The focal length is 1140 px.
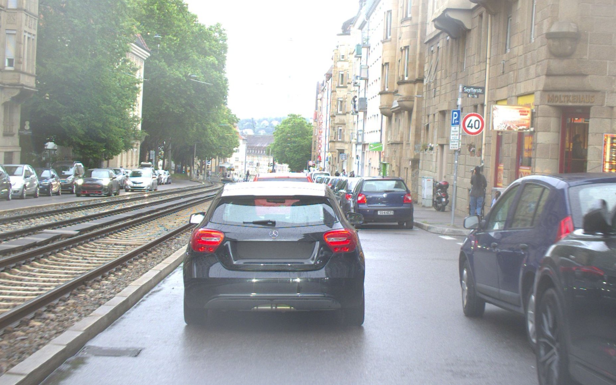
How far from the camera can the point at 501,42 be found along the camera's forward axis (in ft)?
124

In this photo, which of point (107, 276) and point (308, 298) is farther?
point (107, 276)

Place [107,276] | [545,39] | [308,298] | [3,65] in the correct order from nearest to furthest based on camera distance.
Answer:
[308,298], [107,276], [545,39], [3,65]

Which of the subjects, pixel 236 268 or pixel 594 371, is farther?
pixel 236 268

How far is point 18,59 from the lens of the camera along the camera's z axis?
65382 millimetres

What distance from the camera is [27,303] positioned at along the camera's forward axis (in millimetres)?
12888

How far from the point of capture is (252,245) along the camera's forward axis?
10476 mm

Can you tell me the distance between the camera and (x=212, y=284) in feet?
34.2

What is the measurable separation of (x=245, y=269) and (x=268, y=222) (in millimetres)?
478

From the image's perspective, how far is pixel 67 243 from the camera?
2042 cm

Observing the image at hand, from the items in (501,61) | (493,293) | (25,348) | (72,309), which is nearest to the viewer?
(25,348)

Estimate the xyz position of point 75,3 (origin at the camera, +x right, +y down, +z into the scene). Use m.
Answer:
(-16.21, -13.08, 79.30)

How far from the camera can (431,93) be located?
55.8m

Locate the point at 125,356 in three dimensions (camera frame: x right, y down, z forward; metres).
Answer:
(-1.51, 1.34, 9.40)

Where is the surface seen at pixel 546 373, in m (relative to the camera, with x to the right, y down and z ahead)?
(1.63, 1.24, 7.84)

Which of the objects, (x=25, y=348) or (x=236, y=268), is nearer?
(x=25, y=348)

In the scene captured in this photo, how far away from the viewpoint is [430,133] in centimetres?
5950

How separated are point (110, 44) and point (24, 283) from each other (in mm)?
61703

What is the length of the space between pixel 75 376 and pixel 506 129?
23.3 m

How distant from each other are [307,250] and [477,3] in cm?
3287

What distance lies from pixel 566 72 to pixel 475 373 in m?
21.7

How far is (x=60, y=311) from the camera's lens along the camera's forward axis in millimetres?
12122

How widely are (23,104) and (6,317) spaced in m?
58.5
